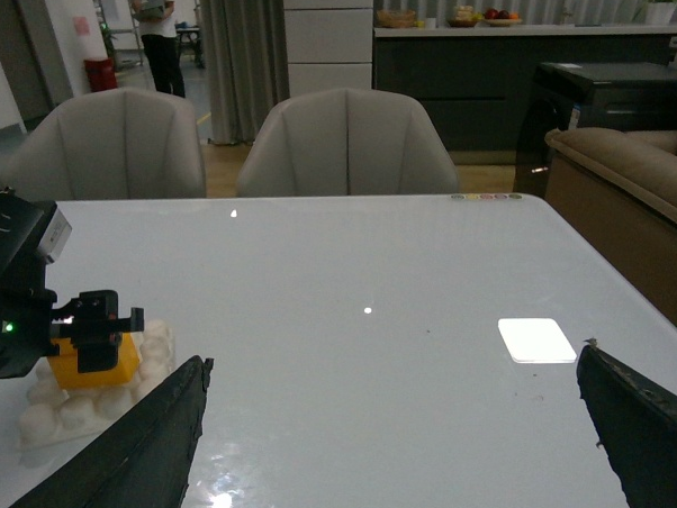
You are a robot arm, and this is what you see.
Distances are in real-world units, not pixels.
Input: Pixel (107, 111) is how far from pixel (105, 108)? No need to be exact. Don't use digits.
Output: one centimetre
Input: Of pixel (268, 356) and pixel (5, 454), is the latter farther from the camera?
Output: no
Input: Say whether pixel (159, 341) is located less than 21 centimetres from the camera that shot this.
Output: no
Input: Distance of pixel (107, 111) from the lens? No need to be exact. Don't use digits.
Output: one hundred centimetres
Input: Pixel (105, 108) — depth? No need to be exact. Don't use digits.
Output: one hundred centimetres
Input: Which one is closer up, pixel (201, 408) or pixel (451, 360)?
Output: pixel (201, 408)
